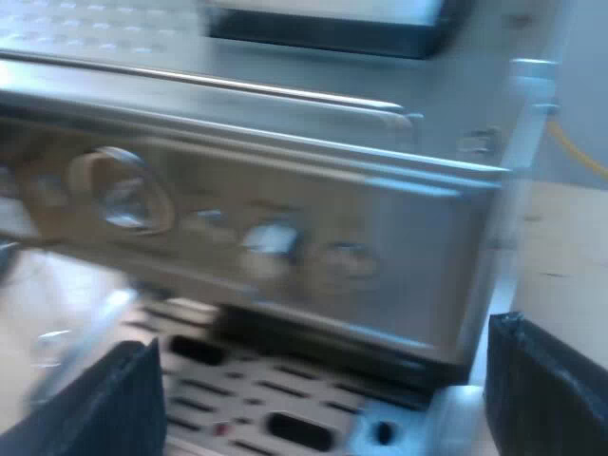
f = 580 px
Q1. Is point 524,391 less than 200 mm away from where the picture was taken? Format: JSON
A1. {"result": true}

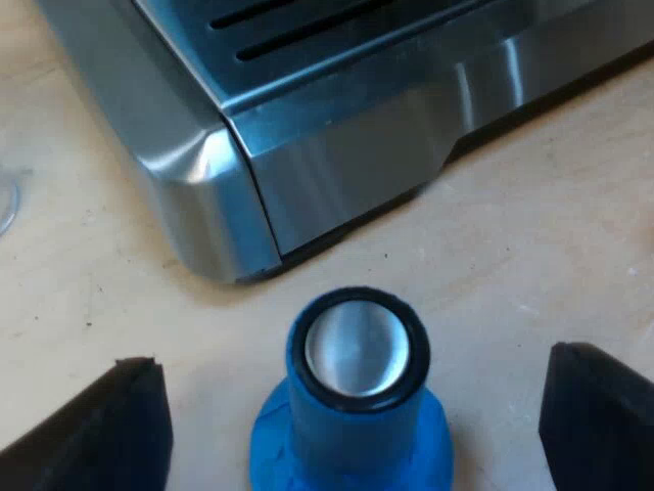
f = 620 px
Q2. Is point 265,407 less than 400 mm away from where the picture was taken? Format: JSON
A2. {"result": true}

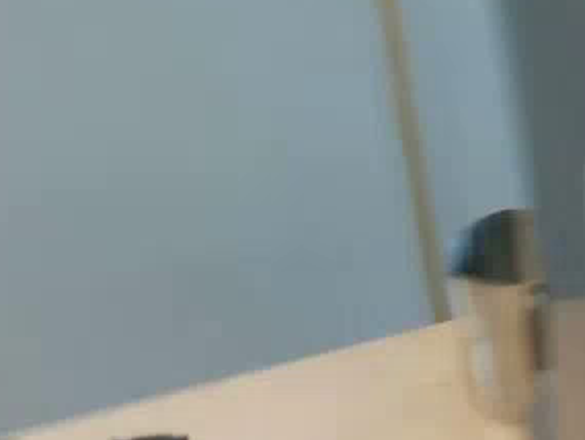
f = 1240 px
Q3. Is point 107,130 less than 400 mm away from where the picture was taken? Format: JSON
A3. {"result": false}

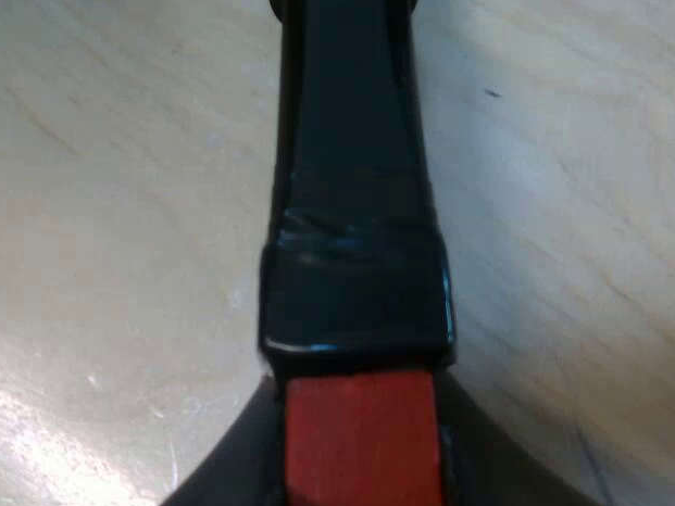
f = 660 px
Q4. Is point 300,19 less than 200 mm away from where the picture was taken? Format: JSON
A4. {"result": true}

